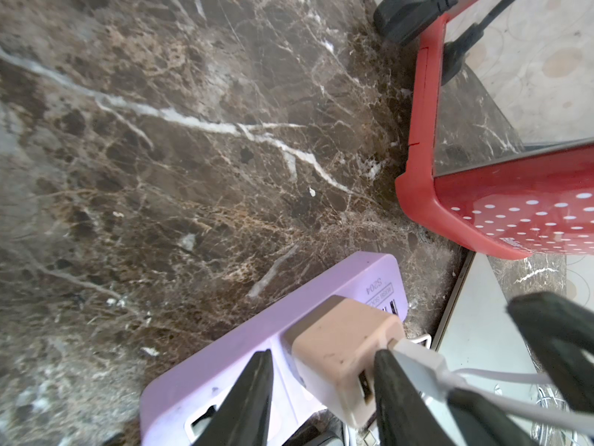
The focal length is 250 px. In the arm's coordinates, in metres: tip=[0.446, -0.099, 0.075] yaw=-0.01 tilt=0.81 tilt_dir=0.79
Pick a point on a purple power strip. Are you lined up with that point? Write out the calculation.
Purple power strip: at (191, 389)
Going straight down, the gripper lands at: (320, 363)
Offset right in the image ~ -0.038 m
Offset up in the image ~ -0.013 m
Image right, in the arm's axes = (cos(yaw), sin(yaw)) = (cos(-0.01), sin(-0.01)) = (1.000, -0.010)
Image up, in the arm's axes = (-sin(yaw), cos(yaw)) = (0.010, 1.000)
Move = offset right * image right + offset up * image up = -0.038 * (1.000, -0.010) + (-0.013) * (0.010, 1.000) = (-0.038, -0.013) m
Target = tip + move = (0.446, -0.099) + (-0.038, -0.013) = (0.408, -0.112) m
Length of the move = sqrt((-0.038)**2 + (-0.013)**2) = 0.040 m
Lined up (within 0.02 m)? 0.040 >= 0.02, so no
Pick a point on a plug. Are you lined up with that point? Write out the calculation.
Plug: at (332, 342)
Going straight down, the gripper lands at: (320, 363)
Offset right in the image ~ 0.008 m
Offset up in the image ~ 0.005 m
Image right, in the arm's axes = (cos(yaw), sin(yaw)) = (cos(-0.01), sin(-0.01)) = (1.000, -0.010)
Image up, in the arm's axes = (-sin(yaw), cos(yaw)) = (0.010, 1.000)
Move = offset right * image right + offset up * image up = 0.008 * (1.000, -0.010) + 0.005 * (0.010, 1.000) = (0.008, 0.005) m
Target = tip + move = (0.446, -0.099) + (0.008, 0.005) = (0.454, -0.094) m
Length of the move = sqrt(0.008**2 + 0.005**2) = 0.009 m
Lined up (within 0.02 m)? 0.009 < 0.02, so yes
